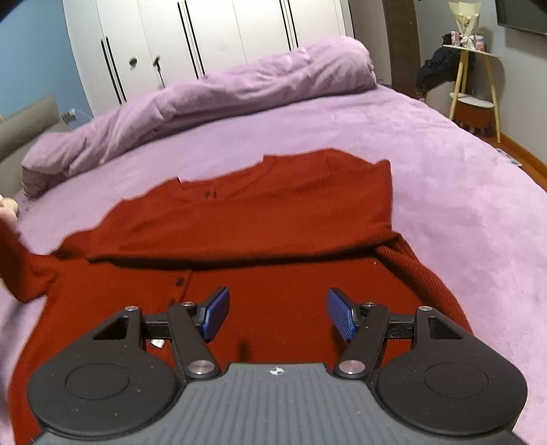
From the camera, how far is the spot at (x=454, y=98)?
52.6 in
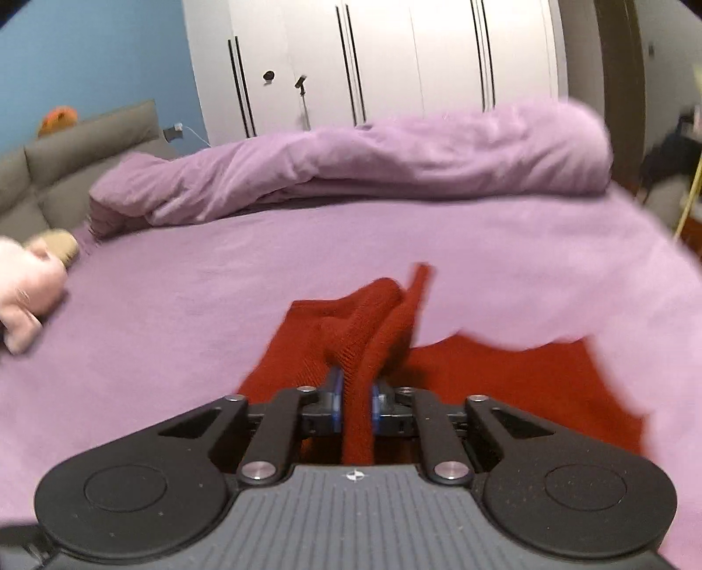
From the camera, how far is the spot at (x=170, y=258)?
25.0 in
